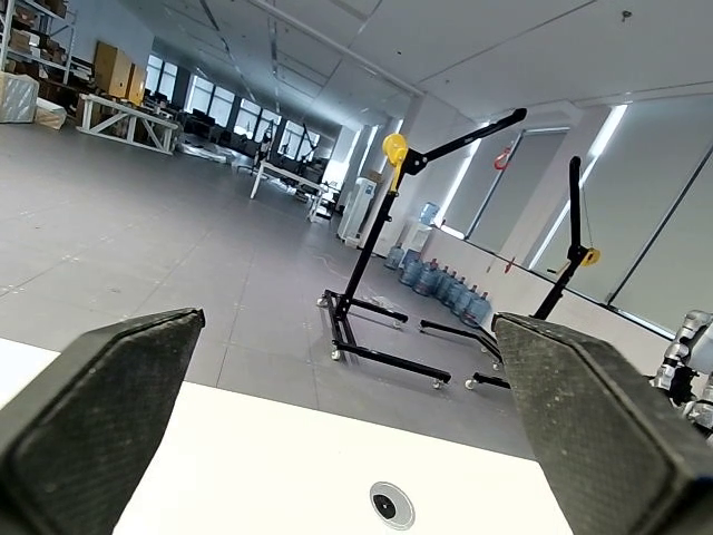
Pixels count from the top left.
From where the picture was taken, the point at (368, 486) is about 41 cm away.
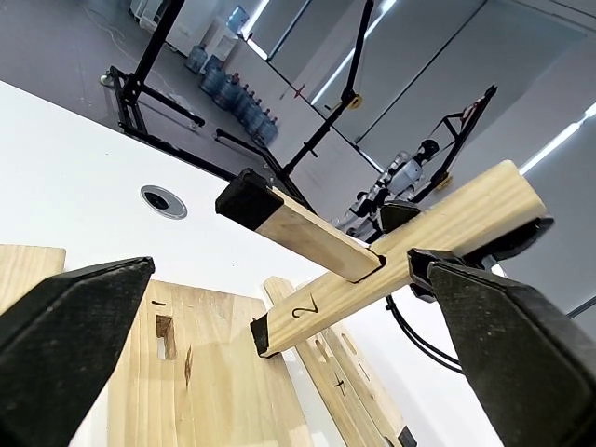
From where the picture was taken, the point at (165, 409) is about 17 cm away.
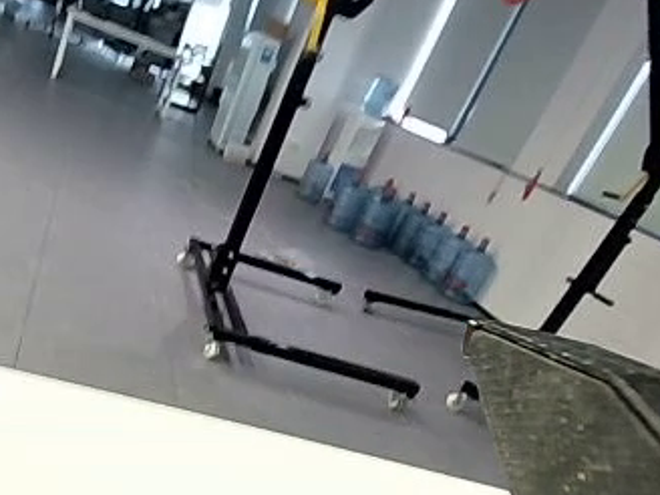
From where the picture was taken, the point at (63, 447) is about 39 cm away.
